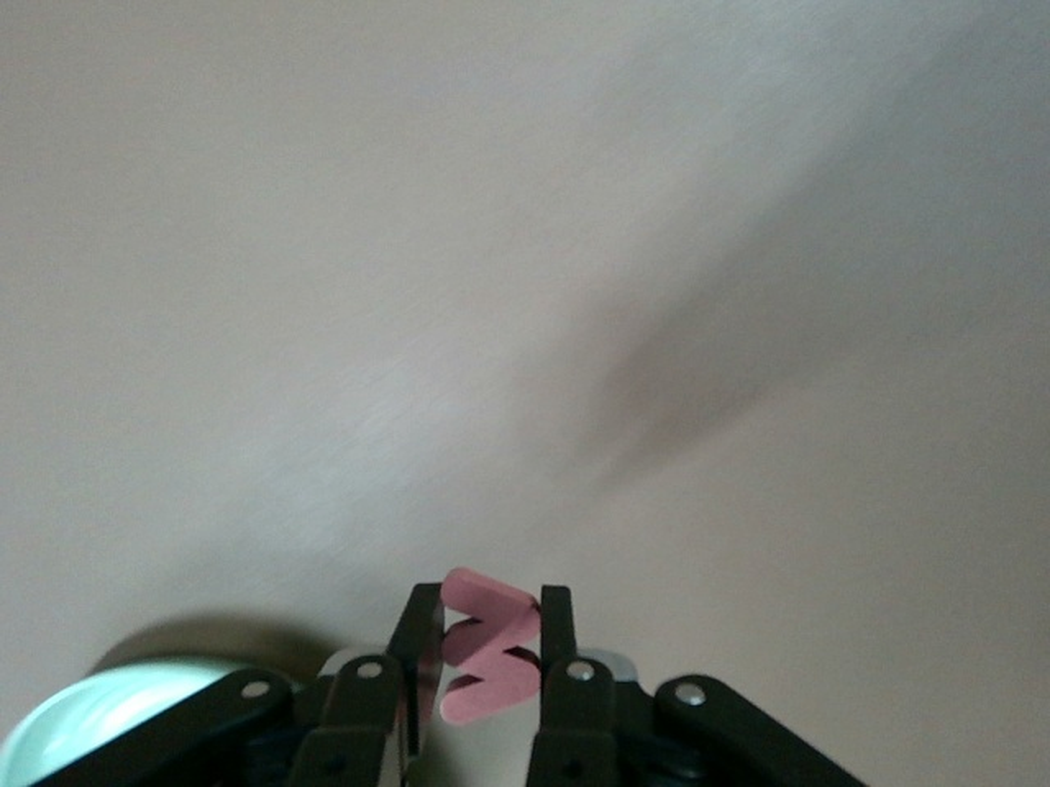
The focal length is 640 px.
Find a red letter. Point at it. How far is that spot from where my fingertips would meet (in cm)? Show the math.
Where the fingertips would meet: pixel (490, 640), depth ≈ 16.4 cm
Red letter: pixel (484, 664), depth ≈ 14.3 cm
Forward = object depth - fingertip depth = 14.3 - 16.4 = -2.1 cm
Right of the fingertips ≈ 0.0 cm
Down from the fingertips ≈ -0.3 cm
Straight-line distance = √(forward² + right² + down²) = √((-2.1)² + 0.0² + (-0.3)²) = 2.1 cm
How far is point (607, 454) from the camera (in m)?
0.24
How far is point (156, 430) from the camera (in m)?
0.26
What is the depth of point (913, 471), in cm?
22.8
